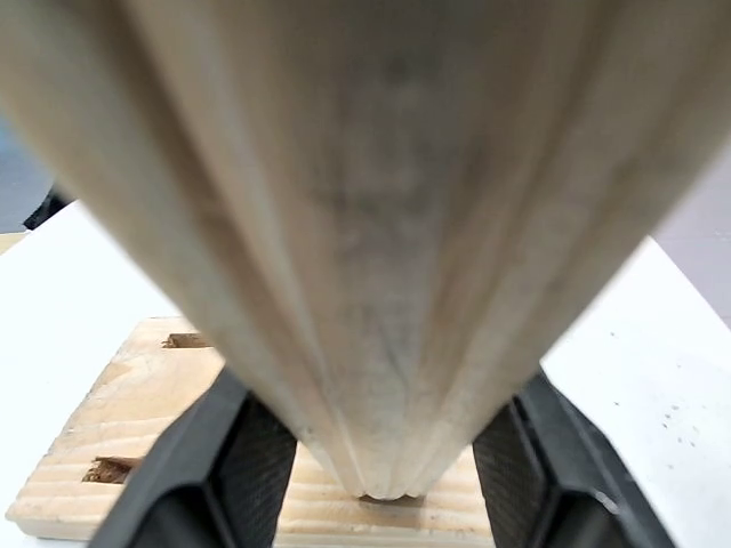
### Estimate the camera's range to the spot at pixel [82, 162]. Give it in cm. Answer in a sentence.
The depth is 3.4 centimetres.

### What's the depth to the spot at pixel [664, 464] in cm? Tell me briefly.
About 18.0 centimetres from the camera.

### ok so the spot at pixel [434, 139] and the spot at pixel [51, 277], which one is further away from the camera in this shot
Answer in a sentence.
The spot at pixel [51, 277] sits farther back.

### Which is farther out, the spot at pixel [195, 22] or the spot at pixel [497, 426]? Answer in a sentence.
It would be the spot at pixel [497, 426].

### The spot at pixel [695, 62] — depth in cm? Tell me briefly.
2.9 centimetres from the camera.

